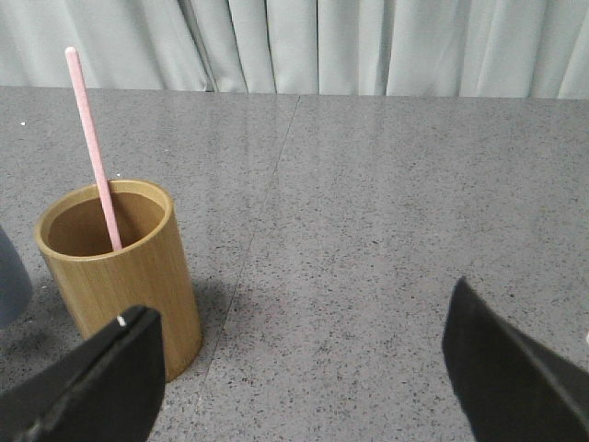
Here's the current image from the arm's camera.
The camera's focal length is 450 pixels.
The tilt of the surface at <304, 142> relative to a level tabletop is 0 degrees.
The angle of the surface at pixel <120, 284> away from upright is 1 degree.
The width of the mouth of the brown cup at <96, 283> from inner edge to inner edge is 3 in.
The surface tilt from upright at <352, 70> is 3 degrees.
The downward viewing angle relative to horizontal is 38 degrees.
